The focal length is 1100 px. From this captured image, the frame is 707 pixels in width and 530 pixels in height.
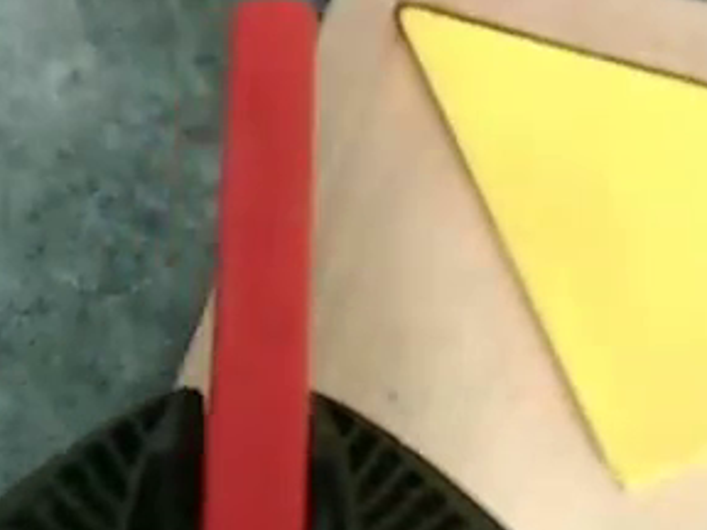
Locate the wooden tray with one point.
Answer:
(448, 442)

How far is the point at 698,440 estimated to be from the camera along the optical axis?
132mm

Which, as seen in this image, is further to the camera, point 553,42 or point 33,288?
point 33,288

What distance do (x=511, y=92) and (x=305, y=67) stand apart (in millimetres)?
35

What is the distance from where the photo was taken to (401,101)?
0.498 ft

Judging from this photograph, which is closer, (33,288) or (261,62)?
(261,62)

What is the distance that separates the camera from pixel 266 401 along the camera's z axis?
112 mm

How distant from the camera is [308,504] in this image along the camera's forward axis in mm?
113

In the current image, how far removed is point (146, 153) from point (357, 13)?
4.0 centimetres

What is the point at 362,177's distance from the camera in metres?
0.153

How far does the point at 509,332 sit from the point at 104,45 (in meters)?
0.080

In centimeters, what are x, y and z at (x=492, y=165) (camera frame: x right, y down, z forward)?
(1.8, -1.3, 14.5)

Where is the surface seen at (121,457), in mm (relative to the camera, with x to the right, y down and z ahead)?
(-23, 19, 110)

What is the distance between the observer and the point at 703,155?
0.137m

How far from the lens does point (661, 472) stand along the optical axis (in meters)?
0.133

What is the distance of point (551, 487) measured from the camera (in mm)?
143

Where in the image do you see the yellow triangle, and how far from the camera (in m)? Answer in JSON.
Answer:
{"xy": [705, 246], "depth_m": 0.135}

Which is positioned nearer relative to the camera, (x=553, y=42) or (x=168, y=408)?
(x=168, y=408)

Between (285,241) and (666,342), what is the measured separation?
0.161 feet
